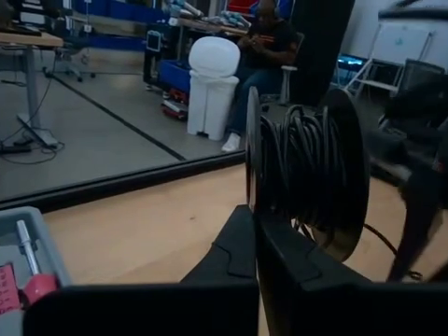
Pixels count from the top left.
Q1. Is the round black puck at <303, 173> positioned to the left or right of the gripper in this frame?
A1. I'm going with right.

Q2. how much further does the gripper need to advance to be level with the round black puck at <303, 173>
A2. Still 1.5 cm.

